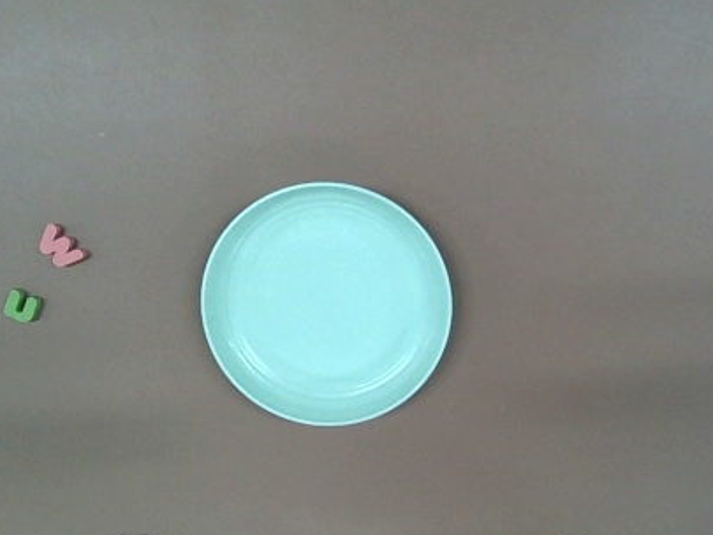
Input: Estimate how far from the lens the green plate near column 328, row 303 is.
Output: 56.2 centimeters
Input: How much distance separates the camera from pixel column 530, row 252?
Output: 54.9 centimeters
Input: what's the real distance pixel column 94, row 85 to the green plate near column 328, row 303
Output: 24.8 centimeters
